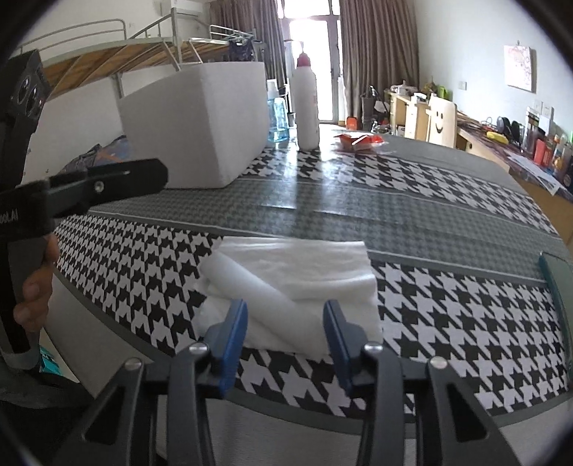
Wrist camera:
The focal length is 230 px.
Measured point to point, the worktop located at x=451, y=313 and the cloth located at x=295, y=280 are 11.3 centimetres apart.
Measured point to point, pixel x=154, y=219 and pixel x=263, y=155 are 20.2 centimetres apart.
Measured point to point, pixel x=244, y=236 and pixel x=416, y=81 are 381.3 centimetres apart.
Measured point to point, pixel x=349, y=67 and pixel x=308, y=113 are 347.2 centimetres apart.
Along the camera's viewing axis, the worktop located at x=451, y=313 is 11.8 centimetres out.
